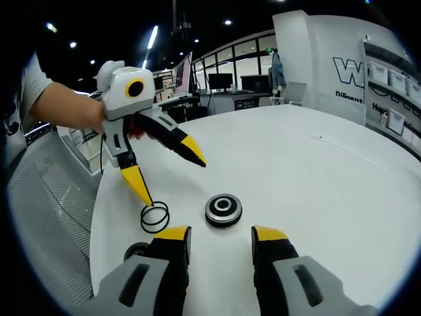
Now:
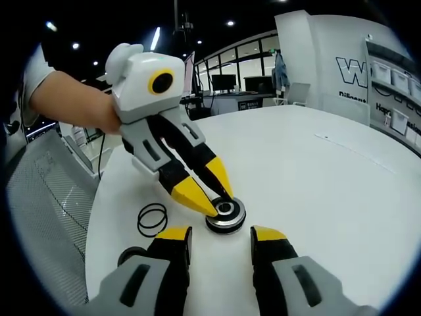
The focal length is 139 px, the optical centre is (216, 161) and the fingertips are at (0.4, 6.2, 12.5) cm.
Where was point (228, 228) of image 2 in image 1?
[226, 222]
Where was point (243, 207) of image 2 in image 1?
[240, 203]
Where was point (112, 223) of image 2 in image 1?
[115, 221]
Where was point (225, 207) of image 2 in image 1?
[223, 204]
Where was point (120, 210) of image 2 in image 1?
[123, 209]
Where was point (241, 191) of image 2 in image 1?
[237, 188]
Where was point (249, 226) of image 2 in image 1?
[249, 224]
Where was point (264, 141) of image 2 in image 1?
[259, 141]
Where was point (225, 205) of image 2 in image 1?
[223, 201]
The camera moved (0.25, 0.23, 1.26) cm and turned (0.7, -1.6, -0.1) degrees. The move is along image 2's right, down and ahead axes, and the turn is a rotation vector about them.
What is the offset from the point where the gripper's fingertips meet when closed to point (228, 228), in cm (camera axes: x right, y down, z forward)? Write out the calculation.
Match in image 1: (226, 222)
Lens distortion: small
With the camera's turn undone = (226, 222) rotated by (-0.7, 1.6, 0.1) degrees = (230, 224)
Parallax in y = 224 − 228 = -4 px, too small to triangulate
Depth ≈ 12.3 cm
Right of the camera ≈ 1.1 cm
Down from the camera ≈ 6.4 cm
Offset = (right, down, depth) − fingertips = (1.1, 6.4, 12.3) − (0.4, 6.2, 12.5) = (0.7, 0.2, -0.2) cm
Would closing now pinch that exact spot? yes
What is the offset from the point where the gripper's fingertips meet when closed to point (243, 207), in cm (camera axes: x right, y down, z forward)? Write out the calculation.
Match in image 1: (240, 203)
Lens distortion: small
With the camera's turn undone = (240, 203) rotated by (-0.7, 1.6, 0.1) degrees = (244, 205)
Parallax in y = 205 − 207 = -2 px, too small to triangulate
Depth ≈ 13.6 cm
Right of the camera ≈ 2.8 cm
Down from the camera ≈ 4.7 cm
Offset = (right, down, depth) − fingertips = (2.8, 4.7, 13.6) − (0.4, 6.2, 12.5) = (2.4, -1.5, 1.1) cm
Would closing now pinch that exact spot? maybe
